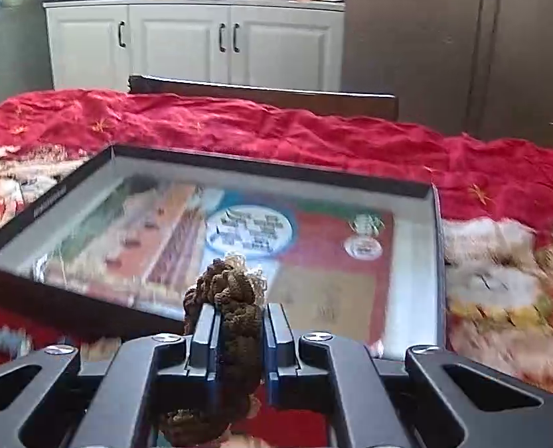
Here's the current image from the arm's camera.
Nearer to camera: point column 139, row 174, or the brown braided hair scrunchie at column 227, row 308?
The brown braided hair scrunchie at column 227, row 308.
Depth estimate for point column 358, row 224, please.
42.0 centimetres.
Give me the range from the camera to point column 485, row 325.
32.3 centimetres.
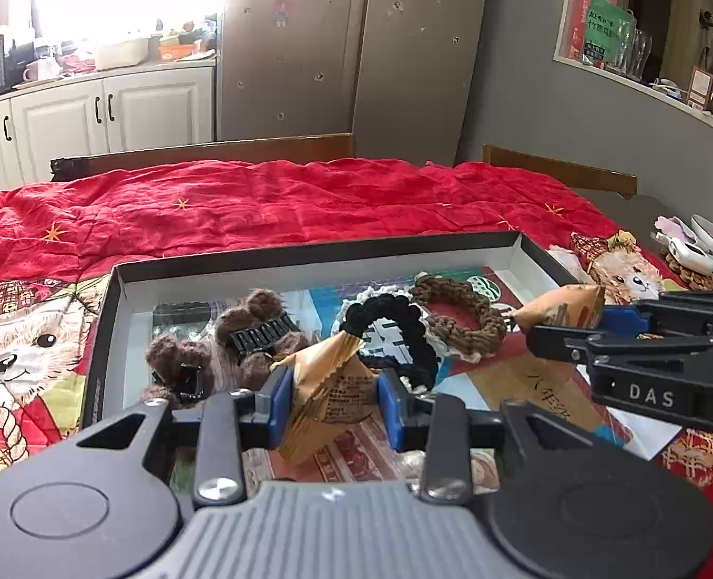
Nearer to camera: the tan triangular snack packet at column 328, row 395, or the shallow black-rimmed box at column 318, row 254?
The tan triangular snack packet.
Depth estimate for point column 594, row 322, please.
19.8 centimetres.
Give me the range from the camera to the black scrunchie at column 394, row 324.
23.2 centimetres.
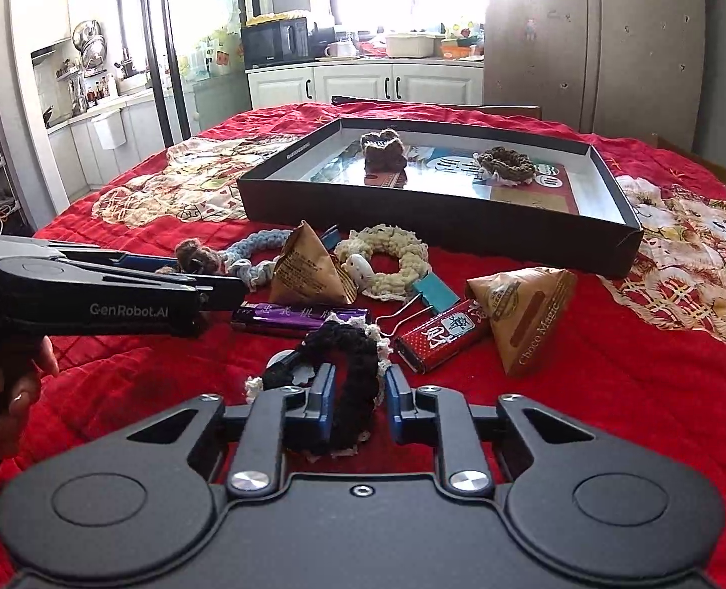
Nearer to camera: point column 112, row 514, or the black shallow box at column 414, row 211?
Point column 112, row 514.
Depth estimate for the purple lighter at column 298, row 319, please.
20.3 centimetres.
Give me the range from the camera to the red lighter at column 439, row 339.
18.5 centimetres.
